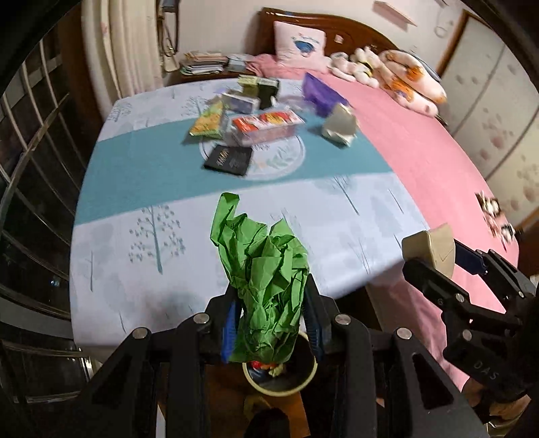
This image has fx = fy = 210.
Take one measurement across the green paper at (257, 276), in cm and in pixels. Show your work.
Physical size ≈ 4.0 cm
Endpoints: (229, 281), (308, 269)
Size in the image = sqrt((308 - 229)^2 + (281 - 269)^2) = 80 px
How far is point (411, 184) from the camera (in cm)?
63.6
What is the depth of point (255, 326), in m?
0.090
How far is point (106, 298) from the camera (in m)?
0.200
